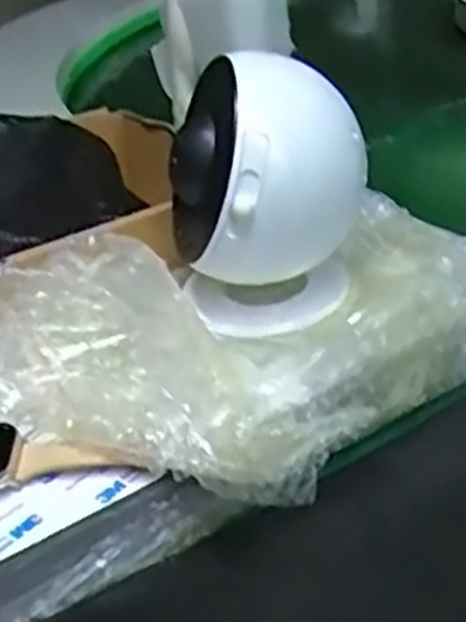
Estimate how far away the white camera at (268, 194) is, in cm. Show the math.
Endpoints: (263, 51), (263, 337)
True size ≈ 13.5 cm
Size in pixels = 337 - 51 = 286 px
Focal length ≈ 880 px
Depth = focal length × true size / size in pixels = 880 × 13.5 / 286 = 41.5 cm
